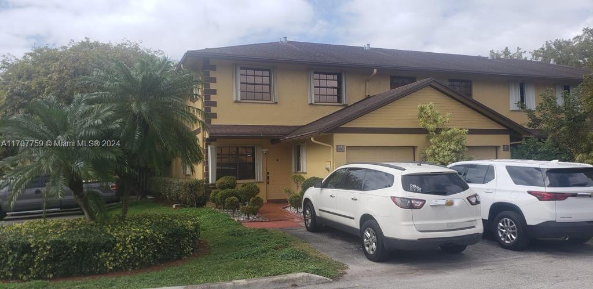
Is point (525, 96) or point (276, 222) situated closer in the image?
point (276, 222)

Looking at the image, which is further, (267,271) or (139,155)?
(139,155)

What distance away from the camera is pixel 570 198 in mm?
7707

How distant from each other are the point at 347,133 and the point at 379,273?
22.0 feet

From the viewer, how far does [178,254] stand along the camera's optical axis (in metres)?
7.54

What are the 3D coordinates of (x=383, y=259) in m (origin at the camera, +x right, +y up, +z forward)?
(1.51, -1.98, 7.35)

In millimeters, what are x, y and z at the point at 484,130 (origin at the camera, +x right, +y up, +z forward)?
(6523, 491, 14664)

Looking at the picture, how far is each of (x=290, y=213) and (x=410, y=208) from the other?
684 centimetres

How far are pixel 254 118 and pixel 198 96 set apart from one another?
6.63m

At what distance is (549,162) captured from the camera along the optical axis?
8383 millimetres

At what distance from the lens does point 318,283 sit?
20.9ft

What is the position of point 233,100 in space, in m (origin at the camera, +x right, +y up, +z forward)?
(-2.26, 1.55, 15.07)

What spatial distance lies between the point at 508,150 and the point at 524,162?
275 inches

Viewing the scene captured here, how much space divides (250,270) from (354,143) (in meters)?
7.32

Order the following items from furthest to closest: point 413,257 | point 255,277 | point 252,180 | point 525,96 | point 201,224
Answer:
point 525,96, point 252,180, point 201,224, point 413,257, point 255,277

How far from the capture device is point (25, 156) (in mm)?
6918

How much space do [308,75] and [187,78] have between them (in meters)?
8.35

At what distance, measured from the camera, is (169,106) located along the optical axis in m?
8.10

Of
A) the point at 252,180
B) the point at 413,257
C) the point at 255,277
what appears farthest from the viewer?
the point at 252,180

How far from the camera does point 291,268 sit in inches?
265

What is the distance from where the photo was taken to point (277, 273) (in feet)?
21.2

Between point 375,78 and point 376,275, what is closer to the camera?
point 376,275

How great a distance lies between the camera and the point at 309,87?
1617 centimetres
